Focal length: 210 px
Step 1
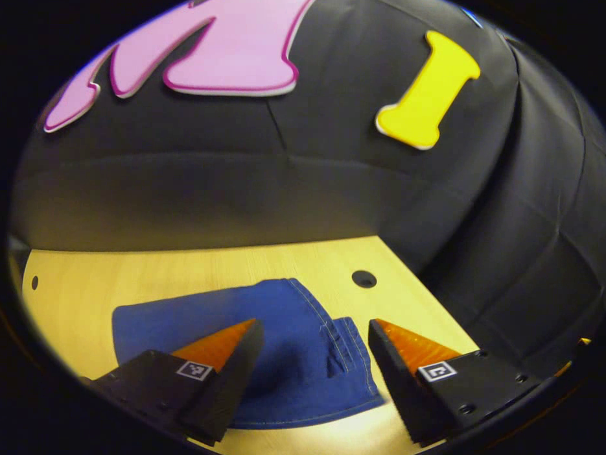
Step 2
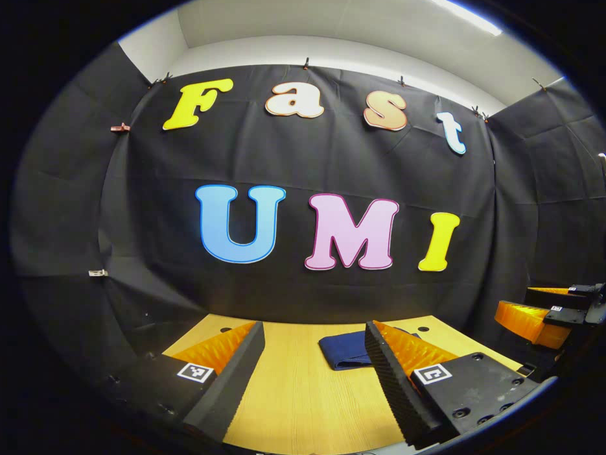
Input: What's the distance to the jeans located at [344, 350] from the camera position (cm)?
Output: 59.5 centimetres
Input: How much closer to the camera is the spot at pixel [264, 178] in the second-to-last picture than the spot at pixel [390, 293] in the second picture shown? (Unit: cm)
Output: 54.5 centimetres
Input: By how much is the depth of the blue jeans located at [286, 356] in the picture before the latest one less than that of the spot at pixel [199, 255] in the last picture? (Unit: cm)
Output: 54.0 centimetres
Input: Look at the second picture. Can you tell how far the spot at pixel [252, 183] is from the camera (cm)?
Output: 74.3 centimetres
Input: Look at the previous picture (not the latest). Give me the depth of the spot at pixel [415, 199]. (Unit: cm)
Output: 41.0 centimetres
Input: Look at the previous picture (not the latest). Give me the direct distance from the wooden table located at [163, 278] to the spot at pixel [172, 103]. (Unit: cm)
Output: 29.3 centimetres
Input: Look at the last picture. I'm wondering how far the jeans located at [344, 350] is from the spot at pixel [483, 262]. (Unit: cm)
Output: 94.5 centimetres
